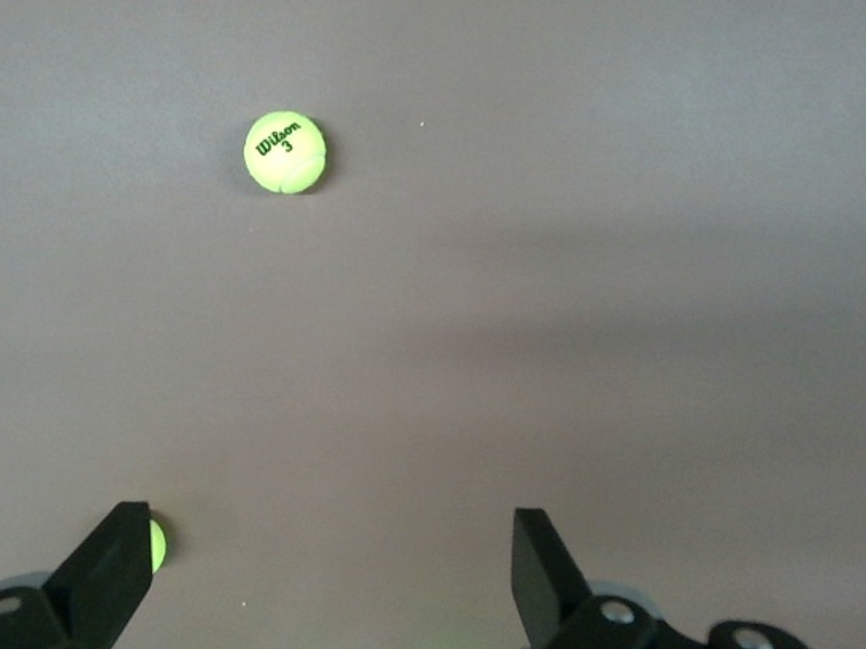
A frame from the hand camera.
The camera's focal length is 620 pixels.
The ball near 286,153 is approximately 0.07 metres in width.
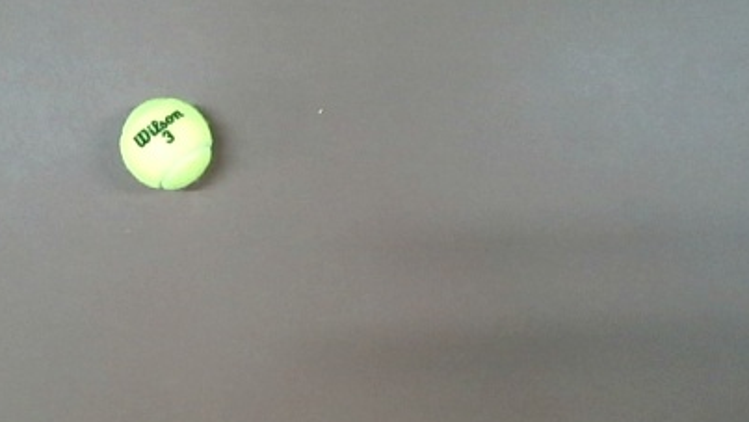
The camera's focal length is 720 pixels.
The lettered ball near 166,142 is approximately 0.07 metres in width.
